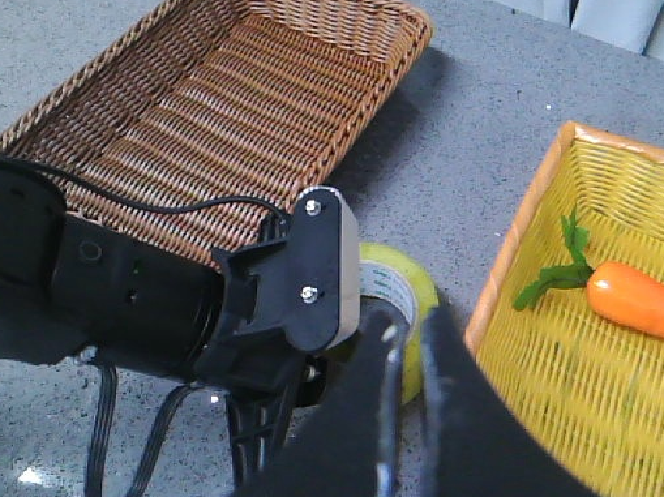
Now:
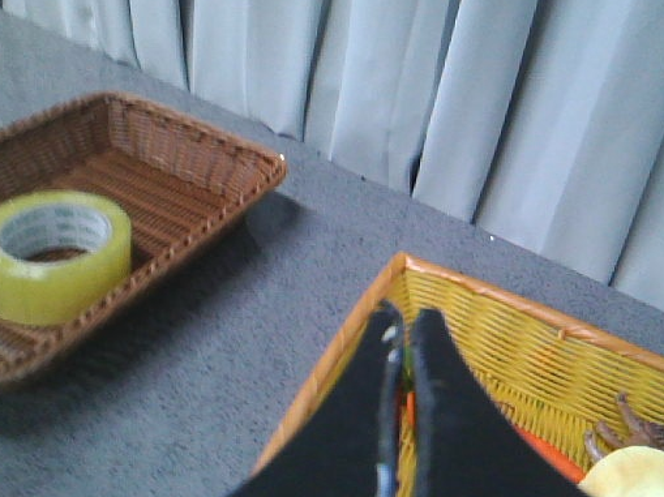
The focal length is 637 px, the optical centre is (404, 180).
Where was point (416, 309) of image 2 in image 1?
[588, 180]
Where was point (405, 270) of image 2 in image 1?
[574, 141]
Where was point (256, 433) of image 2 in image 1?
hidden
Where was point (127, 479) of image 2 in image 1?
hidden
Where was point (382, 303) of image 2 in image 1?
[554, 183]
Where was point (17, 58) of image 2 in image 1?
out of view
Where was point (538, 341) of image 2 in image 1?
out of view
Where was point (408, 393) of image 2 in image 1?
on the gripper
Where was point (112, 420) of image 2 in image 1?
hidden
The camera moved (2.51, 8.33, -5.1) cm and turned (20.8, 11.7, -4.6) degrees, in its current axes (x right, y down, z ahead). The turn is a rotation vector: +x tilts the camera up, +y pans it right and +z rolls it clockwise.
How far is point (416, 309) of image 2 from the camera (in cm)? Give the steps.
Match in image 1: (588, 180)
Lens distortion: small
With the camera's turn undone = (588, 180) rotated by (-20.8, -11.7, 4.6) degrees = (450, 428)
Parallax in y = 428 − 309 = 119 px
Pixels from centre = 428 − 180 = 248 px
Depth = (focal length × move down − pixels from centre × move ahead) ÷ parallax = (637 × 8.33 − 248 × (-5.1)) ÷ 119 = (5306.21 − (-1264.8)) ÷ 119 = 6571.01 ÷ 119 = 55.2 cm
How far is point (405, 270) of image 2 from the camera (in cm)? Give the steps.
Match in image 1: (574, 141)
Lens distortion: small
With the camera's turn undone = (574, 141) rotated by (-20.8, -11.7, 4.6) degrees = (437, 385)
Parallax in y = 385 − 270 = 115 px
Pixels from centre = 385 − 180 = 205 px
Depth = (focal length × move down − pixels from centre × move ahead) ÷ parallax = (637 × 8.33 − 205 × (-5.1)) ÷ 115 = (5306.21 − (-1045.5)) ÷ 115 = 6351.71 ÷ 115 = 55.2 cm
